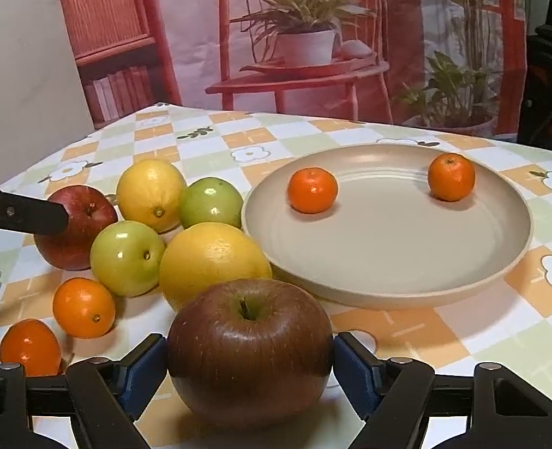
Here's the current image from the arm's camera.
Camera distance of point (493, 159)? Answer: 36.7 cm
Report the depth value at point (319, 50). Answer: 91.1 cm
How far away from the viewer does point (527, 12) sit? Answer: 96.5 cm
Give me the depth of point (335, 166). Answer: 34.0 cm
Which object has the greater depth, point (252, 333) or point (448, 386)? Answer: Point (252, 333)
